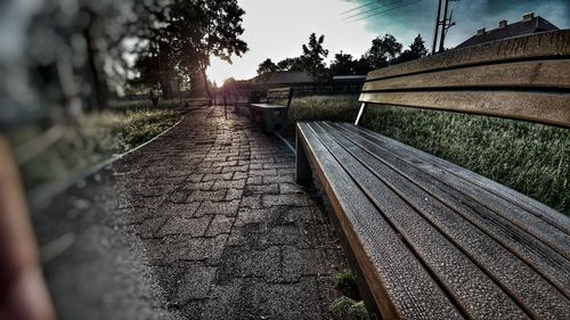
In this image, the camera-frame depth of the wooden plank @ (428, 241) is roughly thirty-three inches.
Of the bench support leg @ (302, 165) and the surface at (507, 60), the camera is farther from the bench support leg @ (302, 165).
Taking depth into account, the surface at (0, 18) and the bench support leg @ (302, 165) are eighty-six inches apart.
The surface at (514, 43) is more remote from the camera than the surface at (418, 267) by fifteen inches.
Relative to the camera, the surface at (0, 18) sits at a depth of seventeen inches.
